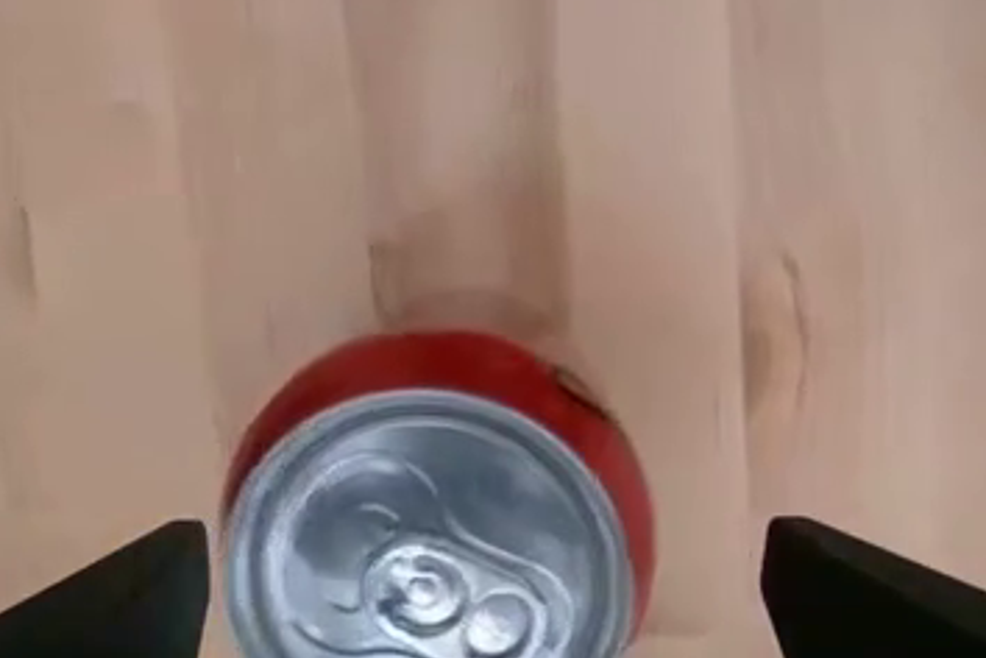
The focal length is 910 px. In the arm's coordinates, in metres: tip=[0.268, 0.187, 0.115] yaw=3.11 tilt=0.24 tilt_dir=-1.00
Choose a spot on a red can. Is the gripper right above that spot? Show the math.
Red can: at (433, 589)
Where the gripper would land: (503, 533)
Gap right in the picture ≈ -0.009 m
Gap up in the picture ≈ -0.007 m
Picture right, in the arm's axes = (cos(yaw), sin(yaw)) = (cos(3.11), sin(3.11)) = (-1.000, 0.032)
Picture up, in the arm's axes = (-sin(yaw), cos(yaw)) = (-0.032, -1.000)
Move = gap right * picture right + gap up * picture up = -0.009 * (-1.000, 0.032) + (-0.007) * (-0.032, -1.000) = (0.009, 0.007) m
Goal = tip + move = (0.268, 0.187) + (0.009, 0.007) = (0.277, 0.194) m
Distance to move = sqrt(0.009^2 + 0.007^2) = 0.011 m
Lined up (within 0.02 m)? 0.011 < 0.02, so yes
